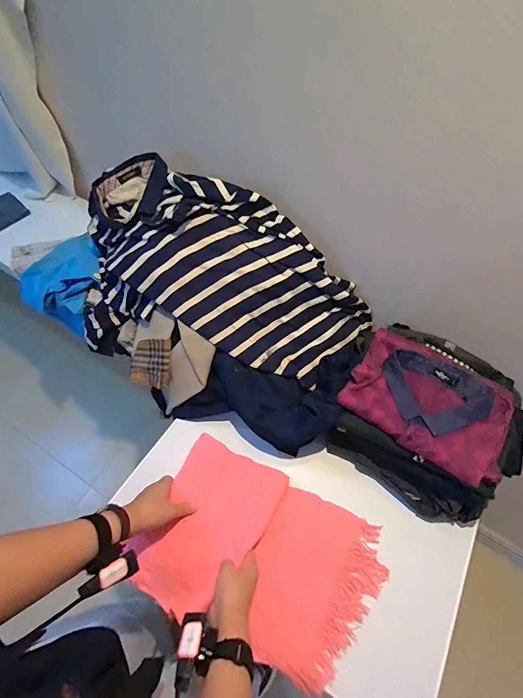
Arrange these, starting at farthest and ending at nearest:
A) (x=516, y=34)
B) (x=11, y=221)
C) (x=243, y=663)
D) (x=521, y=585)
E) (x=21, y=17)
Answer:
(x=521, y=585) > (x=11, y=221) > (x=21, y=17) > (x=516, y=34) > (x=243, y=663)

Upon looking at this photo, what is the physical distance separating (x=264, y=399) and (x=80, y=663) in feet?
1.430

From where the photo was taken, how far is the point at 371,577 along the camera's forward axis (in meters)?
0.603

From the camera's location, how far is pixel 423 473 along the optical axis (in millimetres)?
614

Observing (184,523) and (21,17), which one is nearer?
(184,523)

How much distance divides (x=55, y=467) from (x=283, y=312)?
3.751 feet

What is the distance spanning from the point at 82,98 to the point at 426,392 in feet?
3.317

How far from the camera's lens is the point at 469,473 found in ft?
1.869

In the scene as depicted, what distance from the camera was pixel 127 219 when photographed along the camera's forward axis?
0.736 m

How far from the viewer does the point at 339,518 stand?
646 millimetres

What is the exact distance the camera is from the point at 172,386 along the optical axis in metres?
0.736

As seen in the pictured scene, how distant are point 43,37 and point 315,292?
73.7 centimetres

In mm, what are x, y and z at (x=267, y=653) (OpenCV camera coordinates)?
(9, 455, 535)

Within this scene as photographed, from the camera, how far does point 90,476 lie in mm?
1362

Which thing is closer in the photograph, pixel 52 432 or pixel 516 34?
pixel 516 34

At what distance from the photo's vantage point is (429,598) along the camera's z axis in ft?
2.033

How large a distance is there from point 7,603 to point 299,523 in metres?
0.426

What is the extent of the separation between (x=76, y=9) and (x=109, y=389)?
1146 millimetres

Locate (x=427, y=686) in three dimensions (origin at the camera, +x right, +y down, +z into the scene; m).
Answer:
(0.253, 0.513, 0.544)

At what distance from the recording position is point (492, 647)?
112.8 centimetres

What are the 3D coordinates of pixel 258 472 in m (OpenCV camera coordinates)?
(-0.005, 0.233, 0.677)

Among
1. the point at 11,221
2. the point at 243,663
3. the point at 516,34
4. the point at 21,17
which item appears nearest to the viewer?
the point at 243,663

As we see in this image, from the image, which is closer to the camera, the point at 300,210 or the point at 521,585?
the point at 300,210
